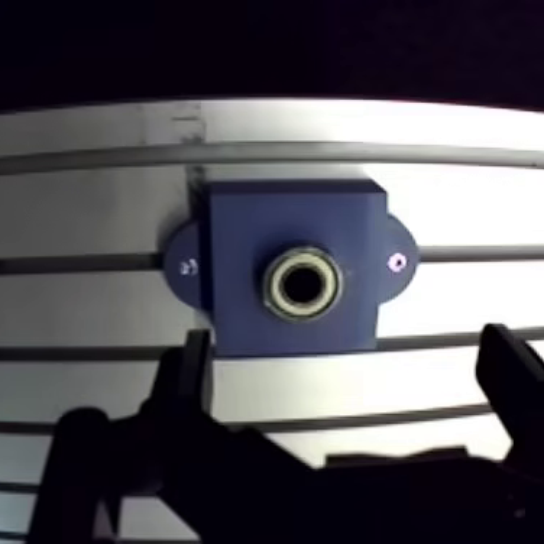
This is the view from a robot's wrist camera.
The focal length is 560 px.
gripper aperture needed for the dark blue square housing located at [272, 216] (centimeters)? ~7.3 cm
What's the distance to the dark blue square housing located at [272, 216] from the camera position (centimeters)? ~22.7 cm
